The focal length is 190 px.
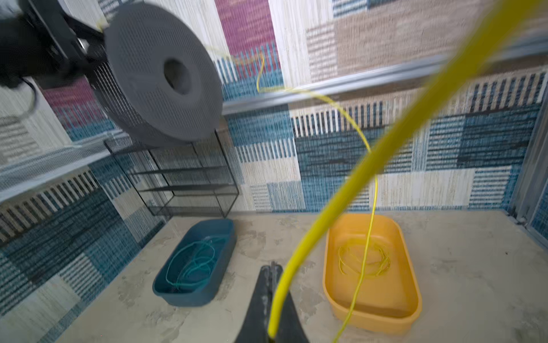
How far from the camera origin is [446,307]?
1.181ft

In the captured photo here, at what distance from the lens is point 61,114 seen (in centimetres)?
58.8

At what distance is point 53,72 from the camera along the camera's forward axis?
0.22m

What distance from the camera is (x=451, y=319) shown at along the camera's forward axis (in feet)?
1.13

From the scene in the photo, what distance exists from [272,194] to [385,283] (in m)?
0.41

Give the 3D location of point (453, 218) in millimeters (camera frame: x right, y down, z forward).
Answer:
(493, 123, 519)

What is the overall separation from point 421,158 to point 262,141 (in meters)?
0.46

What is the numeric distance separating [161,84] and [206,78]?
99mm

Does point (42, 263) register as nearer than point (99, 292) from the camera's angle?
Yes

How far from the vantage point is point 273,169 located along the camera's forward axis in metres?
0.68

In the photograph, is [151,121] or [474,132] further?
[474,132]

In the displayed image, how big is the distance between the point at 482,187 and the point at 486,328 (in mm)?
356

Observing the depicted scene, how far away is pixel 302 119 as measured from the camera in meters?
0.57

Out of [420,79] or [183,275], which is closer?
[420,79]

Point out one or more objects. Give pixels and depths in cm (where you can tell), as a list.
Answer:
- blue tub (184, 296): 43.4 cm
- teal cable (189, 264)
- thin yellow cable (382, 151)
- yellow tub (373, 323): 32.8 cm
- loose round coil (365, 258): 39.6 cm

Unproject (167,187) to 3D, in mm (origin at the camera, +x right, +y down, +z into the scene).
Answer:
(-376, 63, 697)

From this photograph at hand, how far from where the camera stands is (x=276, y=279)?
0.08m

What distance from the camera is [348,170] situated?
60.8cm
